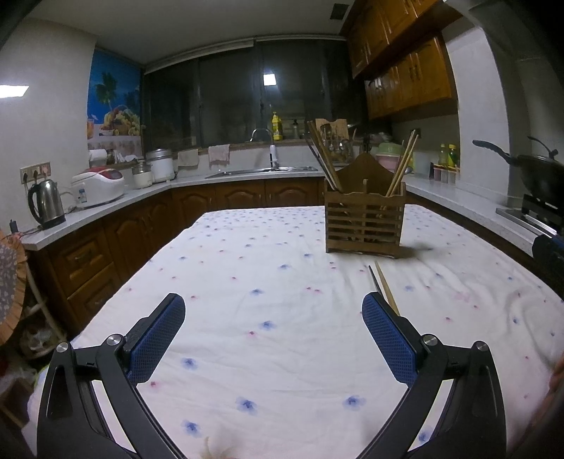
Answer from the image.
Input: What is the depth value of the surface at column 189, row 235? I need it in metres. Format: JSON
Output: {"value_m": 0.522}
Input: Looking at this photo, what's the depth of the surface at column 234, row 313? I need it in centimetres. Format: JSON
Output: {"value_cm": 25.2}
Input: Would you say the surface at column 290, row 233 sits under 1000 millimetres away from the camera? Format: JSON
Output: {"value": true}
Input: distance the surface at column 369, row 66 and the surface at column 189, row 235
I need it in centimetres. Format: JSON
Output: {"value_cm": 180.4}
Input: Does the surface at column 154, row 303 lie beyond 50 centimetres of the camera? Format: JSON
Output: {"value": false}
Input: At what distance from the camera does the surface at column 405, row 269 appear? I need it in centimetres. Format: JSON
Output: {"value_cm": 30.7}
